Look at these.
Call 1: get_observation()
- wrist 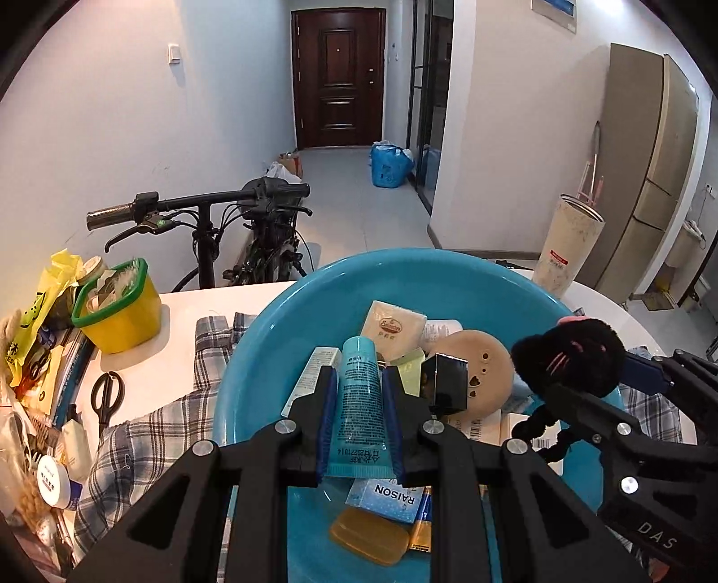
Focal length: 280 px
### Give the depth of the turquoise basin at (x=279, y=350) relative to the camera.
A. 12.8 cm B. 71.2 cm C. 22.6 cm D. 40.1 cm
C.

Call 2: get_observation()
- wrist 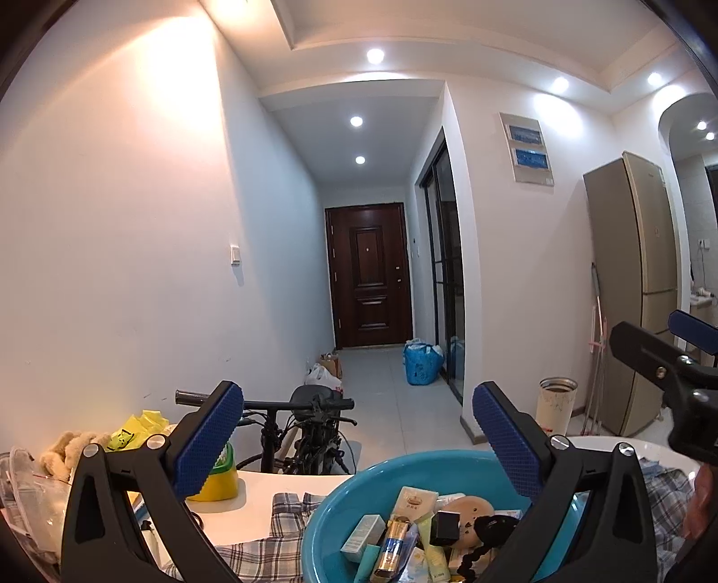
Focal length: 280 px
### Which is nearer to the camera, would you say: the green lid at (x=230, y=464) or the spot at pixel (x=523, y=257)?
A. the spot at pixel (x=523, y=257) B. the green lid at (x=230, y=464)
B.

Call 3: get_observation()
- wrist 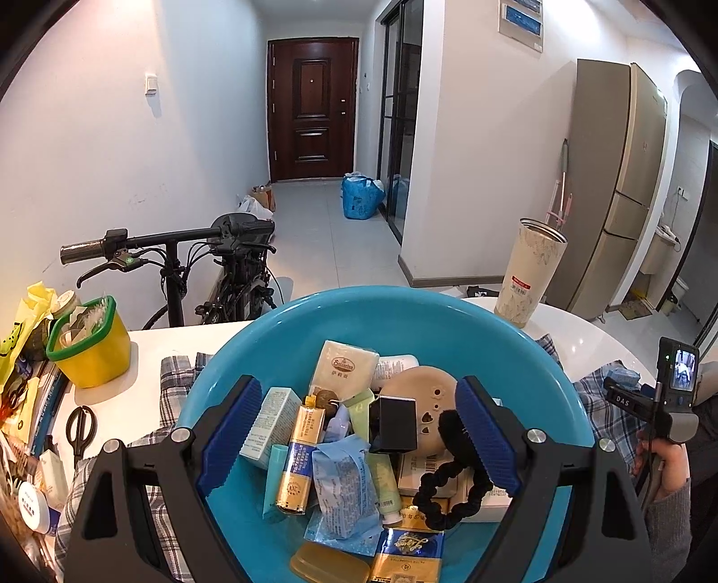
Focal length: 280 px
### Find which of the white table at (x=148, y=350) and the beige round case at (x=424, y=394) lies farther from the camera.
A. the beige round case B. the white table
B.

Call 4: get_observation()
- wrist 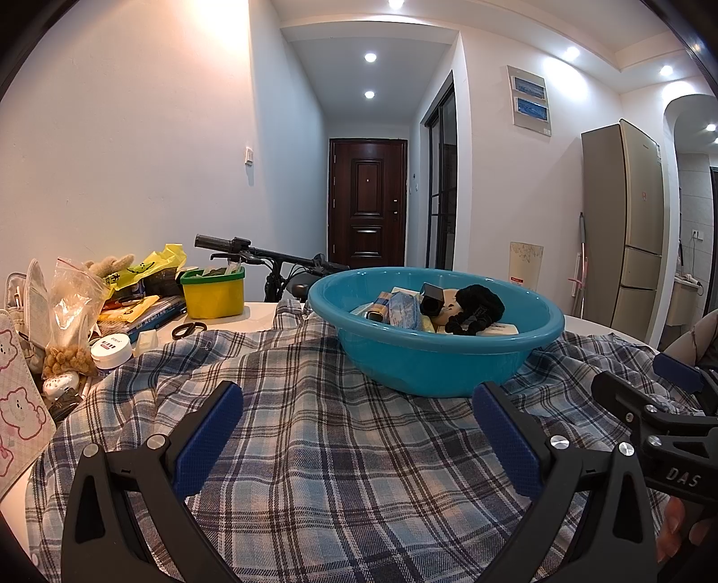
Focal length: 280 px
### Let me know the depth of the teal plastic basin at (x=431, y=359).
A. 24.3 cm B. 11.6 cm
A.

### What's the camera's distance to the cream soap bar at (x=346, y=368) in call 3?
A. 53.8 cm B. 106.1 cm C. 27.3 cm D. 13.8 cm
C.

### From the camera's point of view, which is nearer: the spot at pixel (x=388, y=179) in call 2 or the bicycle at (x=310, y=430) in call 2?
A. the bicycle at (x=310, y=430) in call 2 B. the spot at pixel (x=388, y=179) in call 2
A.

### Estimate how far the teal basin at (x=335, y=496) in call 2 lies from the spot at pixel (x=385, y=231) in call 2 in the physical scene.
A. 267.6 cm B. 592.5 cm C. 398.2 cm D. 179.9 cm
C.

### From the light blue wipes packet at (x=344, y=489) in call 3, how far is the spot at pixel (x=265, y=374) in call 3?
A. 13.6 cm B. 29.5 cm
A.

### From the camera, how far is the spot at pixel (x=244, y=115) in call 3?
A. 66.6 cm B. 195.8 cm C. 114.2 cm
B.

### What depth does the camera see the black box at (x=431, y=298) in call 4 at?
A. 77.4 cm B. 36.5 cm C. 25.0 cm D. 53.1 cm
B.

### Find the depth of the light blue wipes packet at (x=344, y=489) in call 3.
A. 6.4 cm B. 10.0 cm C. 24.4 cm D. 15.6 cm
D.

